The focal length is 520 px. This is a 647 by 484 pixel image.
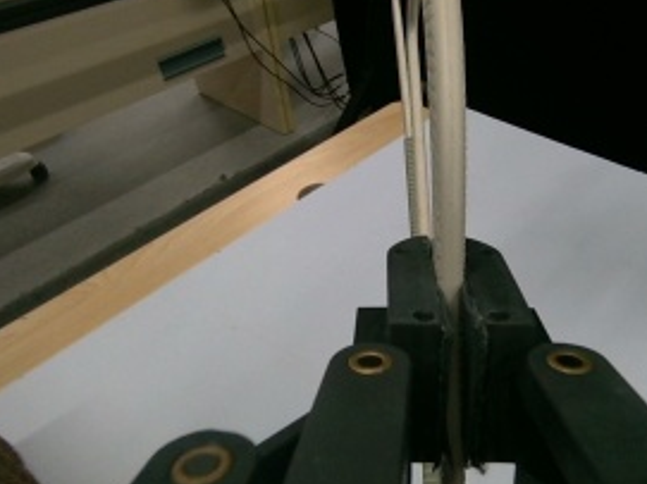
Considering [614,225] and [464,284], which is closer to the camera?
[464,284]

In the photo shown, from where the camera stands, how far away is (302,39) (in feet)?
6.384

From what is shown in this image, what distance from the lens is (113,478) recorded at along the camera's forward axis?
0.384 meters

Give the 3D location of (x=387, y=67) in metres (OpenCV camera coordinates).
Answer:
(0.201, -0.535, 1.586)

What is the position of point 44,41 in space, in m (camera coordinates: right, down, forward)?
(-0.653, -0.473, 1.314)

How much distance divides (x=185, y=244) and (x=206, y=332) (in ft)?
0.509

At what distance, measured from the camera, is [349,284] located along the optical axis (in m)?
0.491

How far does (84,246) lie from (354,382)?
1.651 meters

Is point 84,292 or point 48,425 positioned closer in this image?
point 48,425

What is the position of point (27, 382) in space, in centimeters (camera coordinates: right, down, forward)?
(-24.4, 11.8, 46.0)

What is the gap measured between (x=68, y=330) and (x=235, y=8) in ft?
4.280

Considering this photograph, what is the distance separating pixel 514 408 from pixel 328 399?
32 mm

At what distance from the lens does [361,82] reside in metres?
1.607

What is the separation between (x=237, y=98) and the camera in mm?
2024

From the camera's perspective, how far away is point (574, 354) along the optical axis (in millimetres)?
69

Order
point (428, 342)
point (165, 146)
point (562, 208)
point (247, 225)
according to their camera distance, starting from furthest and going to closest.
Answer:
point (165, 146), point (247, 225), point (562, 208), point (428, 342)

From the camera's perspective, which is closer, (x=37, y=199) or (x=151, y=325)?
(x=151, y=325)

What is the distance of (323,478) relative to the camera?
0.171 ft

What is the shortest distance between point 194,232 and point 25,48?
38.41 inches

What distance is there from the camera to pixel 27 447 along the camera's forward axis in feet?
1.357

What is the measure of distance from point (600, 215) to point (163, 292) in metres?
0.448

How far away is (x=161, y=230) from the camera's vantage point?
1585mm

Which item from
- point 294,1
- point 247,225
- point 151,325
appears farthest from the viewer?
point 294,1
